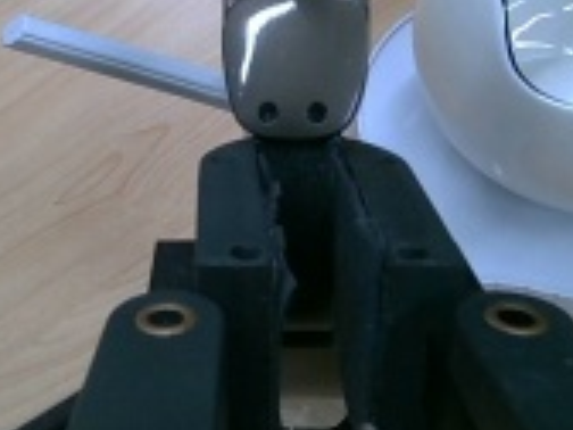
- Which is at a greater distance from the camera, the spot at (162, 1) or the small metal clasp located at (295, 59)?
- The spot at (162, 1)
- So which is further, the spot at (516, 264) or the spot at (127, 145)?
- The spot at (127, 145)
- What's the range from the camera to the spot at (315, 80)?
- Roughly 9.5 cm
